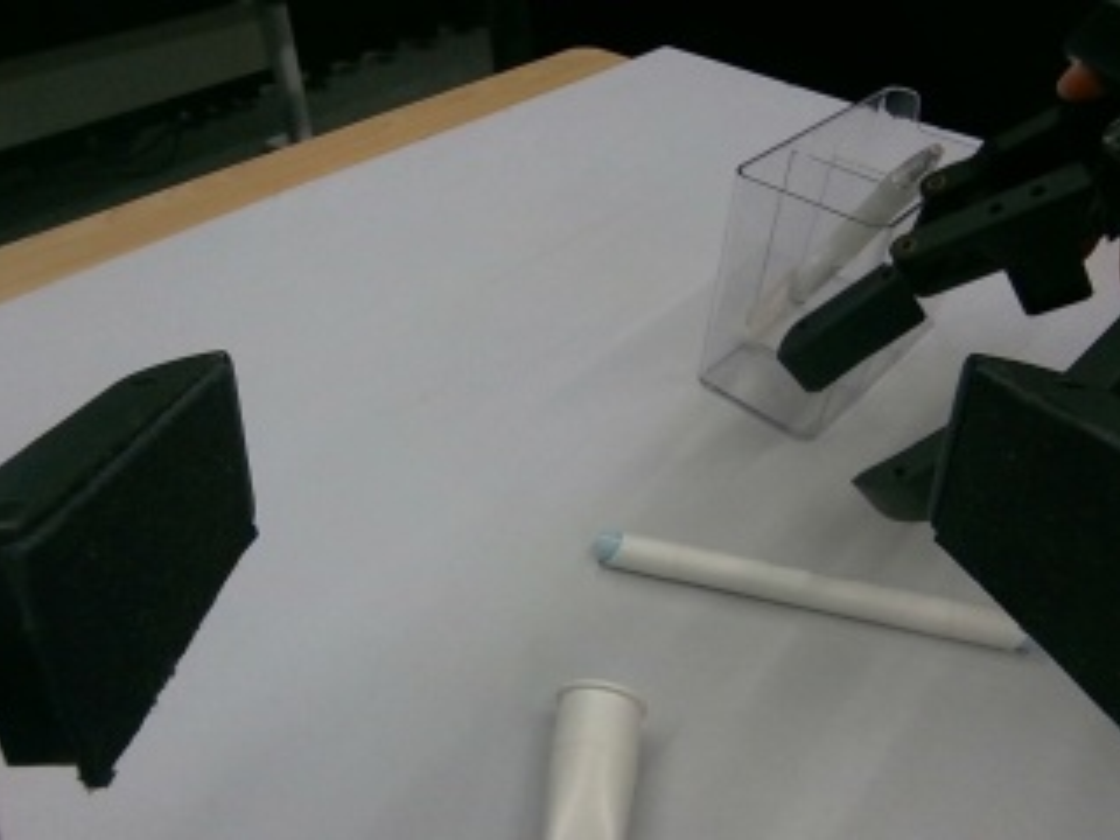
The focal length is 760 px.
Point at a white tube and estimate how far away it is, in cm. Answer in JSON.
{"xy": [600, 708], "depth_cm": 21.4}
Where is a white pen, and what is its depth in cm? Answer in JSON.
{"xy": [862, 222], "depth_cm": 25.5}
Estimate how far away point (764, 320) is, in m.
0.305
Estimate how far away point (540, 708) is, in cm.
23.8
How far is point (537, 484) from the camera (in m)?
0.305
